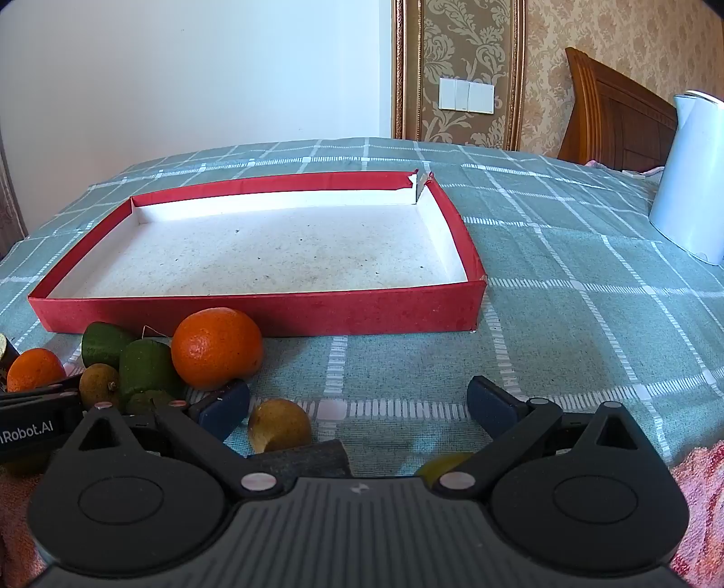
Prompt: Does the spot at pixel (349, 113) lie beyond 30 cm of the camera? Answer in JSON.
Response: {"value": true}

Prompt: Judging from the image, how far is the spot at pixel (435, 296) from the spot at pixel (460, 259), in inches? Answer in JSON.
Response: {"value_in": 2.3}

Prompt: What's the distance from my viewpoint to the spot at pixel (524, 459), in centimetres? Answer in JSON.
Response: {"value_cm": 6.2}

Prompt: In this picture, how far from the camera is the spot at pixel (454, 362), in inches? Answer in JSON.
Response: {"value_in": 6.7}

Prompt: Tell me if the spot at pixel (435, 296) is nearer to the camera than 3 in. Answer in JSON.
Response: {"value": false}

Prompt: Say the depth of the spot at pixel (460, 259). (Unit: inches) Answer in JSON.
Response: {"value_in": 8.4}

